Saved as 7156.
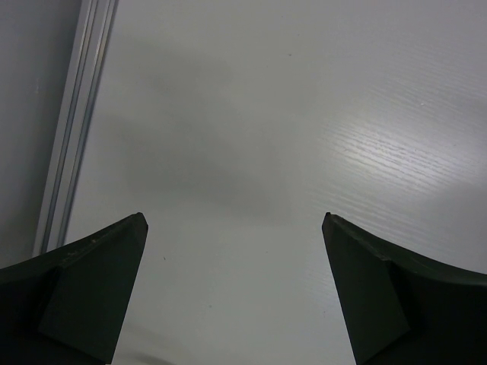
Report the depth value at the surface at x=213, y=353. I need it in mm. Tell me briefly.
Somewhere near 320 millimeters.
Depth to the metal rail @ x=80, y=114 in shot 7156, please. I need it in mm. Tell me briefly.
299 millimeters, roughly.
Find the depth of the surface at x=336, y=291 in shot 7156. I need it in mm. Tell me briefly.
288 millimeters.
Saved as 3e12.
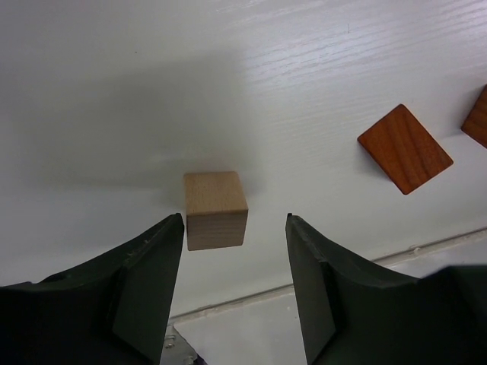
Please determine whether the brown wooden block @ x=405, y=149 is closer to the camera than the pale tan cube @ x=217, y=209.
no
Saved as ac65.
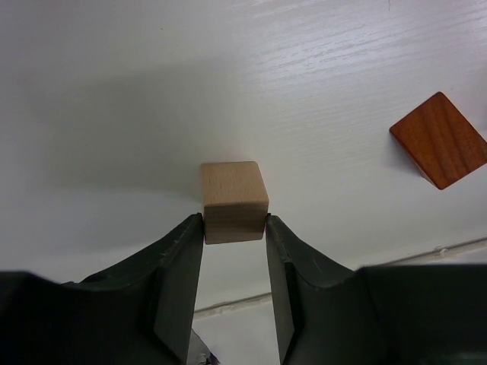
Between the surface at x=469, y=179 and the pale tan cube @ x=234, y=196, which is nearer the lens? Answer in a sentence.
The pale tan cube @ x=234, y=196 sits closer.
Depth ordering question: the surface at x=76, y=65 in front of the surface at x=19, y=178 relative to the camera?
yes
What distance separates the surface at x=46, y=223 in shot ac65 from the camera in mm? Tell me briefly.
About 161 millimeters.
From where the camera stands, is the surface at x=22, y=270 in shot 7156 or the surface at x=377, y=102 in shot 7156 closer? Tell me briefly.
Should be the surface at x=22, y=270 in shot 7156.
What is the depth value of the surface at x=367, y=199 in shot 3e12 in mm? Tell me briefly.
208 millimeters.
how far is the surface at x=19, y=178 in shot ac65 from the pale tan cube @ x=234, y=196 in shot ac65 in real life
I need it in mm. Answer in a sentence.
It's about 102 millimeters.
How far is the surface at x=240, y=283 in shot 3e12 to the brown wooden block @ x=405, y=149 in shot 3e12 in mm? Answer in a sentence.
They're about 162 millimeters apart.
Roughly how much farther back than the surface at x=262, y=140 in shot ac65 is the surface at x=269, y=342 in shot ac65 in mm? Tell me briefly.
Roughly 169 millimeters farther from the camera.
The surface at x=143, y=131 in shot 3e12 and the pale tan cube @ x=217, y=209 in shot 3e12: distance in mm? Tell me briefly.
50 millimeters
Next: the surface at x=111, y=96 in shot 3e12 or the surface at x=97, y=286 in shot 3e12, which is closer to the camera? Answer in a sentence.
The surface at x=97, y=286 in shot 3e12 is nearer.
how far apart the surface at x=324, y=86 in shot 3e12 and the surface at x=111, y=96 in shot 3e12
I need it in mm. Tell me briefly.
96 millimeters
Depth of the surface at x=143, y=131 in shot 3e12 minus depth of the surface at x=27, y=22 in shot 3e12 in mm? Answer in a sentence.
Depth difference is 36 millimeters.
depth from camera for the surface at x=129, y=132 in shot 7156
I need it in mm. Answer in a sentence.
I'd estimate 287 millimeters.
